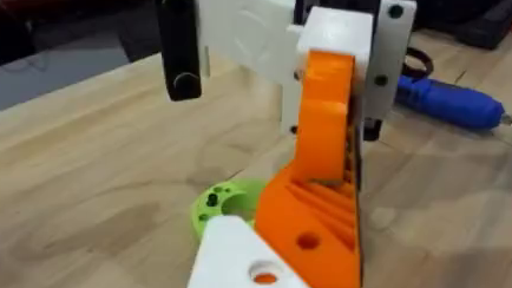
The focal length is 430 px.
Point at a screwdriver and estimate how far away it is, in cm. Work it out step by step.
Location: (459, 105)
Edge pixels: (454, 122), (462, 88)
Size in pixels = √((462 - 454)² + (122 - 88)²) = 35 px
Real size ≈ 4.4 cm
Distance = focal length × real size / size in pixels = 430 × 4.4 / 35 = 54.1 cm
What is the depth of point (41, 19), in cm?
134.7
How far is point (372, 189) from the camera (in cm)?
44.9
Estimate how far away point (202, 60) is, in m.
0.325
